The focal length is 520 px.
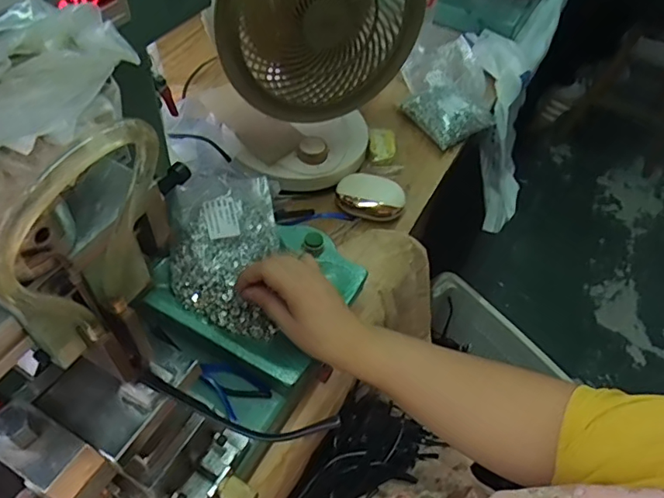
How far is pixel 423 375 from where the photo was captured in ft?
1.422

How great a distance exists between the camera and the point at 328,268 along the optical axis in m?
0.532

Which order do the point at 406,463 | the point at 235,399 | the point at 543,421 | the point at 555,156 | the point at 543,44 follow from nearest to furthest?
1. the point at 543,421
2. the point at 235,399
3. the point at 406,463
4. the point at 543,44
5. the point at 555,156

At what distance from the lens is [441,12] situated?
101.1 centimetres

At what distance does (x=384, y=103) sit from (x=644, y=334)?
120.0 cm

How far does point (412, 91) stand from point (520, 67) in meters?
0.231

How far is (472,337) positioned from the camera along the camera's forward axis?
1194 mm

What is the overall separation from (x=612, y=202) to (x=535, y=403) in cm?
180.7

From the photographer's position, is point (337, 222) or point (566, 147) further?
point (566, 147)

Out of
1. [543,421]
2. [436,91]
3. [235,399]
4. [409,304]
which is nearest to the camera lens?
[543,421]

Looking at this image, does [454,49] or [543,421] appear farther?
[454,49]

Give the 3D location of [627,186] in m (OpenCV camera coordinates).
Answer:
(1.172, -0.248, 2.073)

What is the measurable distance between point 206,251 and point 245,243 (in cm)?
3.8

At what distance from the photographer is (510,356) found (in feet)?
3.782

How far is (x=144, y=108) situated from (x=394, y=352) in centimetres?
28.5

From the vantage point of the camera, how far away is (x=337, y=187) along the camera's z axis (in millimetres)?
671

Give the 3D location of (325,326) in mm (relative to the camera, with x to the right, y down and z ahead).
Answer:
(-6, 66, 441)

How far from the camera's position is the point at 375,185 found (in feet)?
2.192

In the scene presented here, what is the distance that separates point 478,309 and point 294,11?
2.712 feet

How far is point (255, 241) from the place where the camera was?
525 millimetres

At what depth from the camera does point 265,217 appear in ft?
1.795

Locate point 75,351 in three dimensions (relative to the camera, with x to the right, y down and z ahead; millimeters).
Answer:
(-135, 54, 274)
